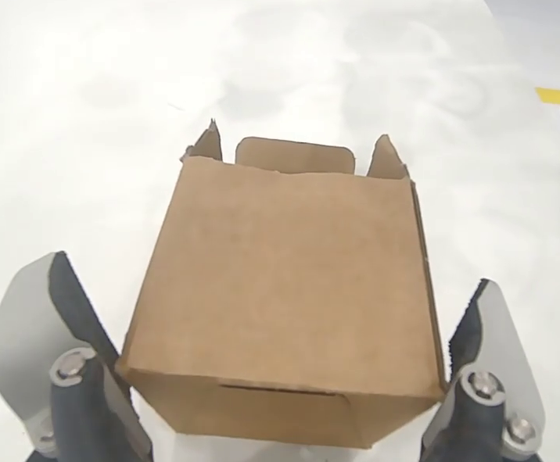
How far from the camera would you say pixel (279, 181) is?
A) 13.1cm
B) 28.2cm
-> A
How far away does the carton at (280, 283) sit from the point where this was shot?
A) 25.9cm
B) 40.8cm
C) 16.5cm
D) 10.5cm
-> D
Estimate how far from the lens pixel (16, 332) is.
A) 14.7cm
B) 26.7cm
C) 8.1cm
-> C
please estimate depth for pixel (512, 275)
A) 20.8cm
B) 69.8cm
C) 11.3cm
D) 38.1cm
-> A
What is the depth value of pixel (311, 59)?
A) 34.7cm
B) 130.5cm
C) 67.3cm
-> A
Depth reading at pixel (207, 349)?
A) 1.2cm
B) 9.2cm
C) 4.6cm
D) 2.3cm
-> B
Give me the depth of pixel (335, 272).
A) 3.9cm
B) 10.7cm
C) 6.5cm
D) 17.7cm
-> B
